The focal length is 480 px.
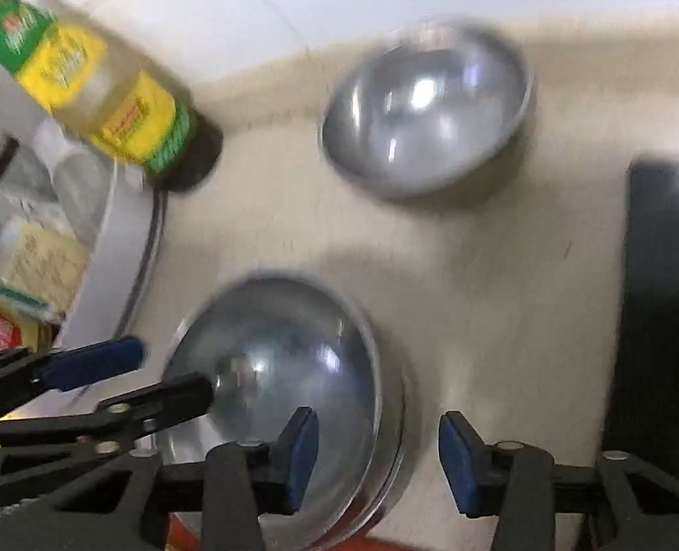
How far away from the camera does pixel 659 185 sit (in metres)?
0.184

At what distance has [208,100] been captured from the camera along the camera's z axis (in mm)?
349

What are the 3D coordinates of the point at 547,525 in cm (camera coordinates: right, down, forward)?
(3.1, 3.7, 6.1)

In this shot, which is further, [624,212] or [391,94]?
[391,94]

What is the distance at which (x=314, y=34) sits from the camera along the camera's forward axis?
27.5 centimetres

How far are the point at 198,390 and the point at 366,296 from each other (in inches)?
4.05

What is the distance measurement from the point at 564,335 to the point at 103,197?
0.332 m

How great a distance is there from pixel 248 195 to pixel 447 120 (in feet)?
0.503

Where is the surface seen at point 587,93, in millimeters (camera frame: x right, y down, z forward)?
(131, -101, 226)

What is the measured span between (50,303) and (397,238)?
230mm

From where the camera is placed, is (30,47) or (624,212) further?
(30,47)

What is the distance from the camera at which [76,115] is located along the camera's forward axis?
0.279 metres

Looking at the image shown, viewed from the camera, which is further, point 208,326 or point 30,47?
point 30,47

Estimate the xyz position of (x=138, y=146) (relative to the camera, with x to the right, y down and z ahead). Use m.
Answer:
(-0.141, -0.091, 0.314)

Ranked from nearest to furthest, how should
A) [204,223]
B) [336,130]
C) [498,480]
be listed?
1. [498,480]
2. [336,130]
3. [204,223]

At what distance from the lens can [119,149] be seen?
1.026 feet

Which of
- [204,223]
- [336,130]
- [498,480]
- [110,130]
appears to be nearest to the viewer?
[498,480]

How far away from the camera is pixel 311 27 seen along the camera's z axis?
0.270 m

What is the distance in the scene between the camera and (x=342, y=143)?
0.760ft

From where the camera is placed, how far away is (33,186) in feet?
1.366

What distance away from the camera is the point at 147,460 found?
0.278 ft

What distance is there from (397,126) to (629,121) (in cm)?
12.1

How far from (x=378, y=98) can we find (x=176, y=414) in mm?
177
